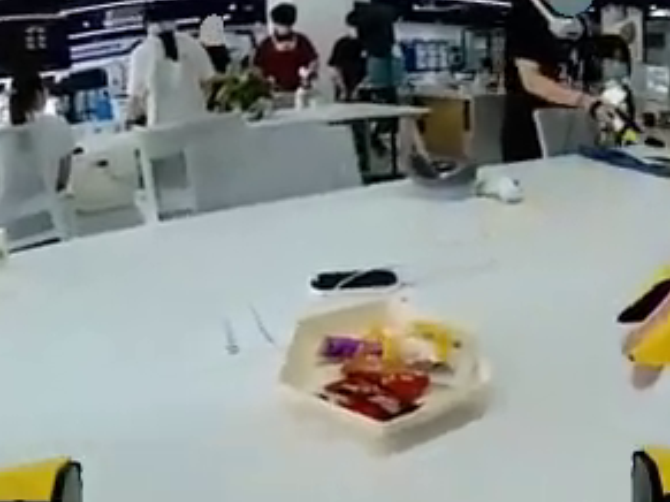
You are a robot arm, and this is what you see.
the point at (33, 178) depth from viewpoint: 181 cm.
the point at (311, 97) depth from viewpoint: 415 cm.
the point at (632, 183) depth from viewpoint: 114 cm.
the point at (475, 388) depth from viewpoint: 41 cm.
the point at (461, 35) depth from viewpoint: 520 cm.
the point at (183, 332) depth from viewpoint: 59 cm.
